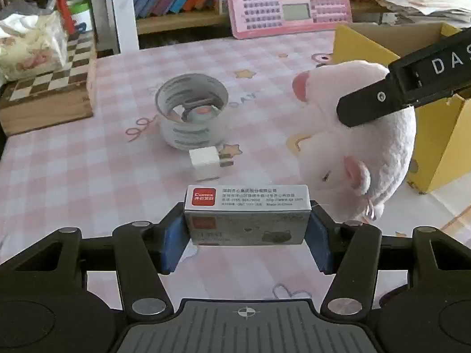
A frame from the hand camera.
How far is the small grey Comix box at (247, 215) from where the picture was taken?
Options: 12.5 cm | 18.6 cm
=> 12.5 cm
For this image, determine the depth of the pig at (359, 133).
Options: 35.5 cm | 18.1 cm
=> 18.1 cm
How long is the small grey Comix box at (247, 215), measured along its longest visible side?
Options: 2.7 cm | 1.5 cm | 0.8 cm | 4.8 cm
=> 4.8 cm
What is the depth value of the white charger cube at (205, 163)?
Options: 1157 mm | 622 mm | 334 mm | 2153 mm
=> 334 mm
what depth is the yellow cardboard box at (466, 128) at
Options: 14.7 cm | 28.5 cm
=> 28.5 cm
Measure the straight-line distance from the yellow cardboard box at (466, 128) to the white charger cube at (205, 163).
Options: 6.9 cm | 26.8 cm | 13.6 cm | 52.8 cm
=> 26.8 cm
